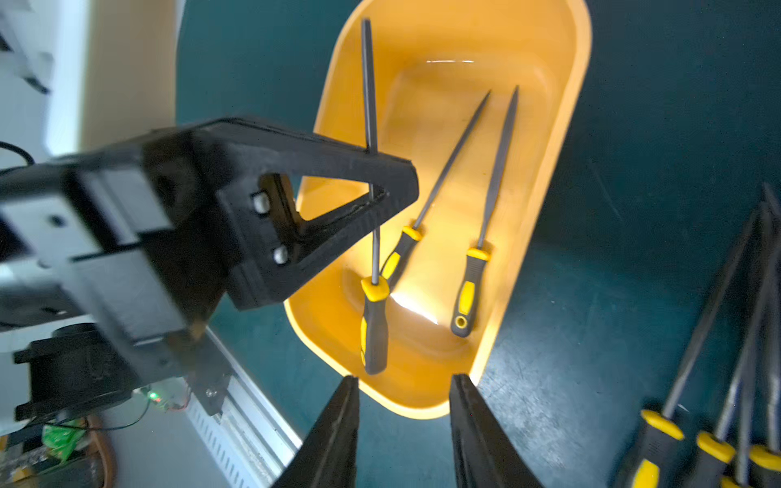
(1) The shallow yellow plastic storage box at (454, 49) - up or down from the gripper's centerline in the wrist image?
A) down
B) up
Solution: B) up
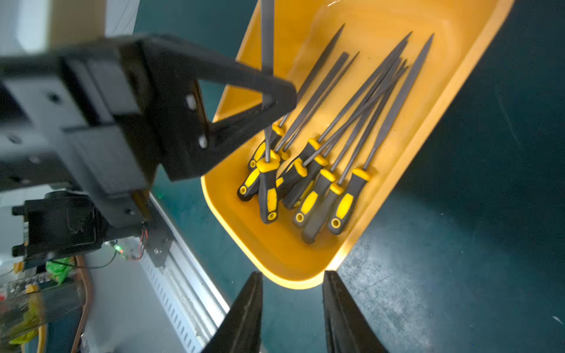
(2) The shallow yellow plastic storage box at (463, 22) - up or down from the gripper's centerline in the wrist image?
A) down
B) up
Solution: B) up
